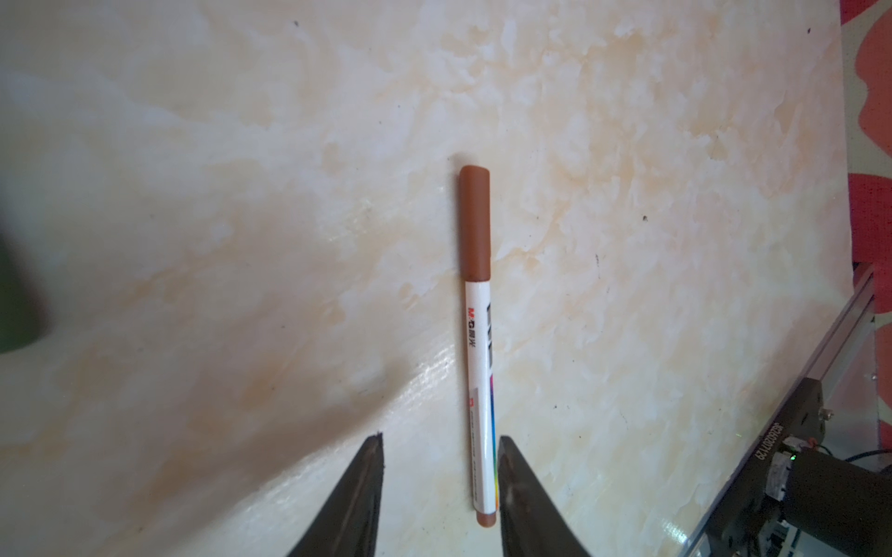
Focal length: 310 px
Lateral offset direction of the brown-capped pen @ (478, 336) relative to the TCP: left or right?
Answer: right
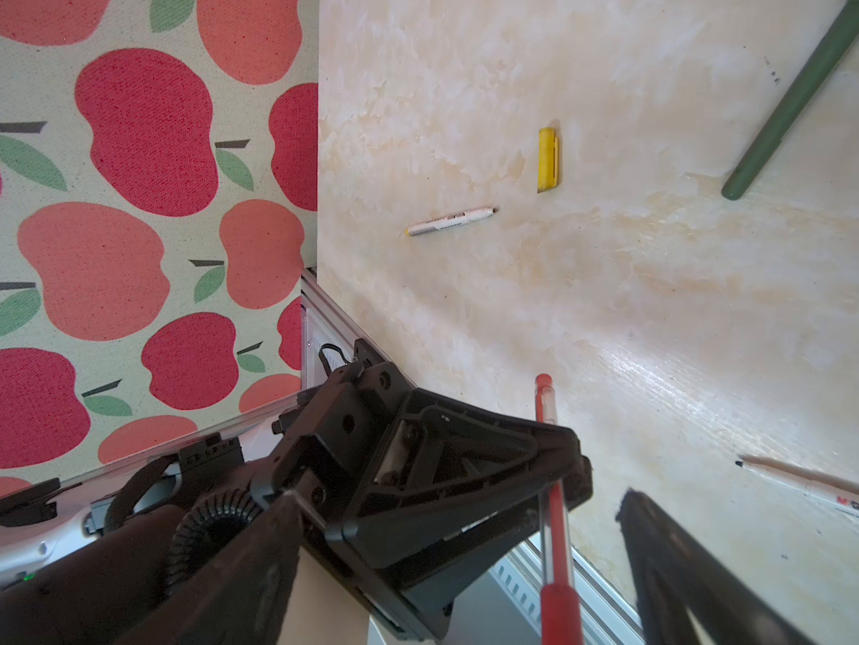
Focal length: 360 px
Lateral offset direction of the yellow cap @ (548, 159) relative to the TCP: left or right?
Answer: right
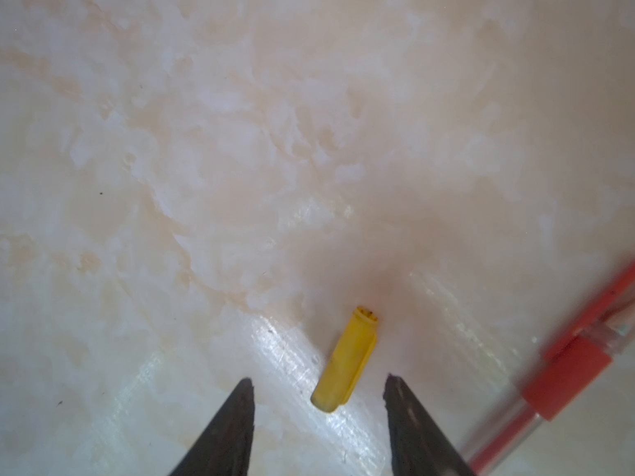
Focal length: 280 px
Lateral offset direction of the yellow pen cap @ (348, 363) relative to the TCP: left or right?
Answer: right
